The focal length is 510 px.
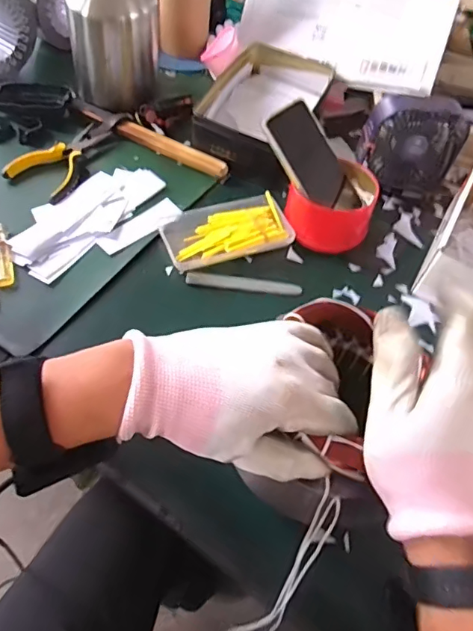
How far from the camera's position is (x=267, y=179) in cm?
66.3

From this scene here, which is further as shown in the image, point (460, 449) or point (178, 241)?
point (178, 241)

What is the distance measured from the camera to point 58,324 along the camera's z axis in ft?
1.714

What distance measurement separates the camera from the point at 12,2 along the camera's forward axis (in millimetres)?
693

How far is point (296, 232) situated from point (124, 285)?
0.216 metres

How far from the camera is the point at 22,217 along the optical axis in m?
0.592

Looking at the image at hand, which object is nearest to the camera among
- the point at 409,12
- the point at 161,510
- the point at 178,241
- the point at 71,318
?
the point at 161,510

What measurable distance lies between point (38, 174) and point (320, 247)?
37.1cm

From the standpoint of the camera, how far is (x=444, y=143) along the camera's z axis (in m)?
0.665

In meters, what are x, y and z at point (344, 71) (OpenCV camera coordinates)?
(0.158, -0.363, 0.752)

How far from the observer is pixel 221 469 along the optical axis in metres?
0.459

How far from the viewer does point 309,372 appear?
0.334 metres

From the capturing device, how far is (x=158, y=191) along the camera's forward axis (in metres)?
0.648

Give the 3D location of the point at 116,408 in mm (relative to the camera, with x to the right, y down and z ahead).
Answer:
(-70, 54, 295)

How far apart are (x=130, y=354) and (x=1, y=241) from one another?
0.347 metres

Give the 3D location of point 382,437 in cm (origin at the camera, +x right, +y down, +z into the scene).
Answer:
(8.4, 7.1, 31.0)

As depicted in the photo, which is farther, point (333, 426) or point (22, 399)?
point (333, 426)

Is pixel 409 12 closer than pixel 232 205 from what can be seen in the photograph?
No

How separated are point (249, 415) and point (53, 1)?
0.746 metres

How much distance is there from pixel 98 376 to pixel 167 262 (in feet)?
1.011

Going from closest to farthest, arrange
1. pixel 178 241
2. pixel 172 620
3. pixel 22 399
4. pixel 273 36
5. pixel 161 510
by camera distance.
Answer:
1. pixel 22 399
2. pixel 161 510
3. pixel 178 241
4. pixel 273 36
5. pixel 172 620

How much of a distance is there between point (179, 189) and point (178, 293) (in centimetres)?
16.2

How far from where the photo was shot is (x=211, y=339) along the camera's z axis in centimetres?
33.5
